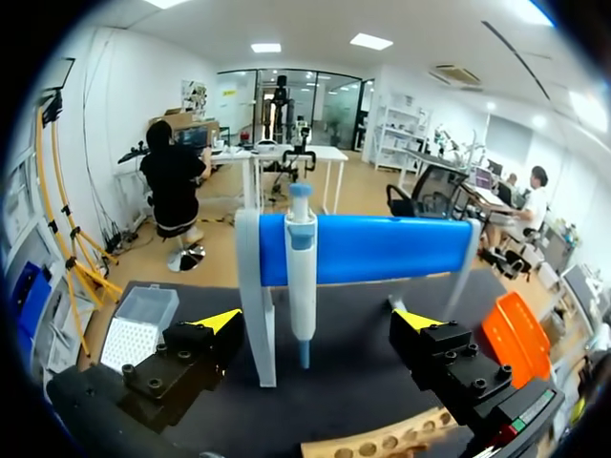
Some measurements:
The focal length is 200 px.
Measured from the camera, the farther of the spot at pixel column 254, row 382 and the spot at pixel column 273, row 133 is the spot at pixel column 273, row 133.
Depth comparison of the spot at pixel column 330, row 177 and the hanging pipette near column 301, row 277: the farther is the spot at pixel column 330, row 177.
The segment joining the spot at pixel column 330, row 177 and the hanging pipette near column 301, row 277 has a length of 330 cm.
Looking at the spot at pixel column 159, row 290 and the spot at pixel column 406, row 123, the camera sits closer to the spot at pixel column 159, row 290.
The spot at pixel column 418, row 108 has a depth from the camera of 344 cm.
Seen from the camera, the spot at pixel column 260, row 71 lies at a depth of 378 cm.
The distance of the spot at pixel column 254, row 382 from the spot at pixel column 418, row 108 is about 511 cm.
